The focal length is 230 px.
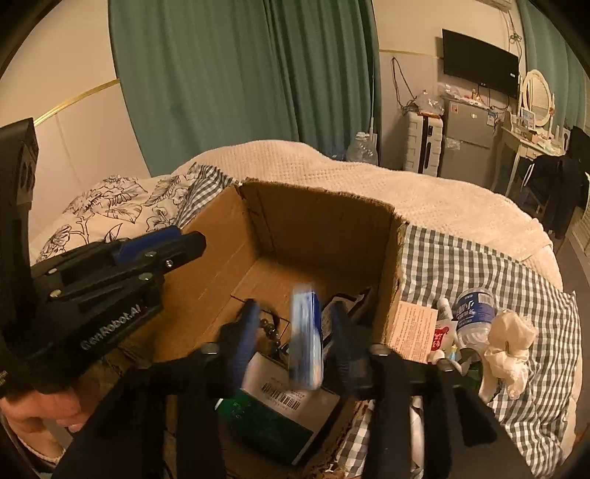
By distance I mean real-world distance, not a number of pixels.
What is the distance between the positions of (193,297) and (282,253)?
0.162m

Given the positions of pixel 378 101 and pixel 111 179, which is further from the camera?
pixel 378 101

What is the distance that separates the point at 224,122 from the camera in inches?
50.14

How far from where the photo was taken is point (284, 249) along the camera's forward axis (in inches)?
14.35

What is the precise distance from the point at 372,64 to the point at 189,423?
220.1 centimetres

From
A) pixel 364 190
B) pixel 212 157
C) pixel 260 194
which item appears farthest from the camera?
pixel 212 157

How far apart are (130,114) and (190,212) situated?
2.562ft

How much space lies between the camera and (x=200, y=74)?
95.5 centimetres

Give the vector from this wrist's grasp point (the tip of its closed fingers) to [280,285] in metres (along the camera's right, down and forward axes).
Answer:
(-0.023, 0.022, 0.212)

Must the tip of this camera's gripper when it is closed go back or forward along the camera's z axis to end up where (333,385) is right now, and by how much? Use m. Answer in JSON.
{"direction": "forward", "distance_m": 0.042}

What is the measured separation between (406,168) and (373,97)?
2.445 ft

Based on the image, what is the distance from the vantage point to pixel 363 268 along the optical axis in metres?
0.301

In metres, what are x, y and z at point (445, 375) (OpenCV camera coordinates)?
(0.056, 0.048, 0.061)

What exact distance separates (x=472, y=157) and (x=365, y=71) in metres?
1.142

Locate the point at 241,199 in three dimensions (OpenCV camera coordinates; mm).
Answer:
(-77, -69, 318)

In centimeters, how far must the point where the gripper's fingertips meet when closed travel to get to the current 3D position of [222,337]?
5.2

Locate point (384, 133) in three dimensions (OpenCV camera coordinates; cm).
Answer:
(81.5, -103.5, 177.3)

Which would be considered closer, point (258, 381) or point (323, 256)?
point (258, 381)

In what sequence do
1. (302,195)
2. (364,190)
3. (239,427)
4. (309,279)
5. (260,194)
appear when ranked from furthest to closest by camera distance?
1. (364,190)
2. (309,279)
3. (260,194)
4. (302,195)
5. (239,427)

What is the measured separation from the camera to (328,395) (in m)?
0.159

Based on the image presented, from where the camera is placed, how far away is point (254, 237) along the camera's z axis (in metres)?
0.366

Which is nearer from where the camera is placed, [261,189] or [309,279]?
[261,189]

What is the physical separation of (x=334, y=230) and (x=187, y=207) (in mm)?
329

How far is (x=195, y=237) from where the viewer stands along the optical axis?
14.2 cm

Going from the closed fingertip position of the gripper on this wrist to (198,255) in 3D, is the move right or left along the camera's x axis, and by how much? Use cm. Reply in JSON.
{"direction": "left", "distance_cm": 6.7}

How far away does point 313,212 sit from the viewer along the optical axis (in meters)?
0.280

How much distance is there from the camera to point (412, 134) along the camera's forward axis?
1322 mm
